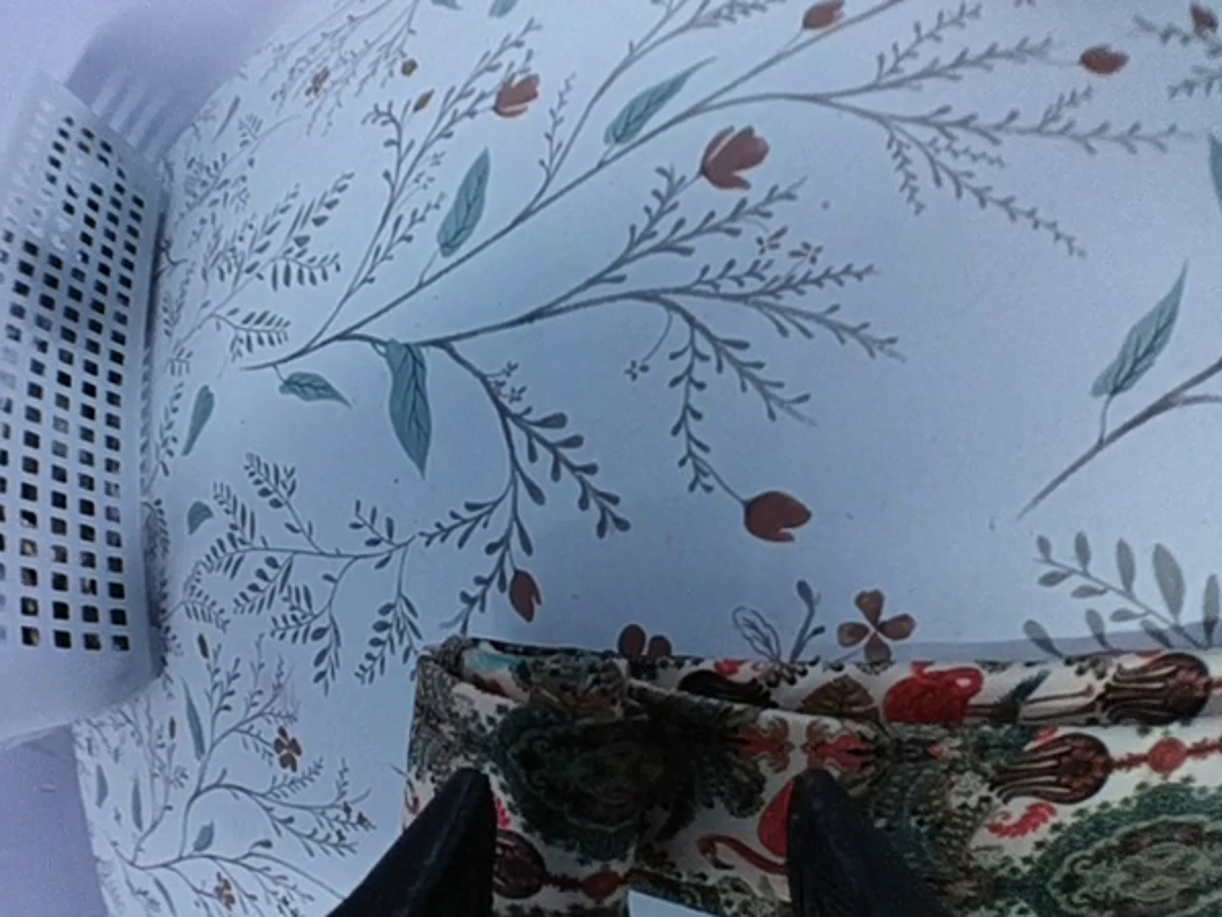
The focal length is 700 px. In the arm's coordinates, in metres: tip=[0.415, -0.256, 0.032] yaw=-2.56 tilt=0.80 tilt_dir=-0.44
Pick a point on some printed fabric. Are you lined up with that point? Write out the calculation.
Printed fabric: at (1083, 801)
Spot straight below the gripper: (694, 773)
Error right in the picture ≈ 0.064 m
Error up in the picture ≈ -0.003 m
Picture right, in the arm's axes = (cos(yaw), sin(yaw)) = (cos(-2.56), sin(-2.56)) = (-0.836, -0.549)
Picture up, in the arm's axes = (-sin(yaw), cos(yaw)) = (0.549, -0.836)
Move = error right × picture right + error up × picture up = 0.064 × (-0.836, -0.549) + (-0.003) × (0.549, -0.836) = (-0.055, -0.033) m
Goal = tip + move = (0.415, -0.256) + (-0.055, -0.033) = (0.360, -0.289) m
Distance to move = √((-0.055)² + (-0.033)²) = 0.064 m
Lined up (within 0.02 m)? 0.064 ≥ 0.02, so no
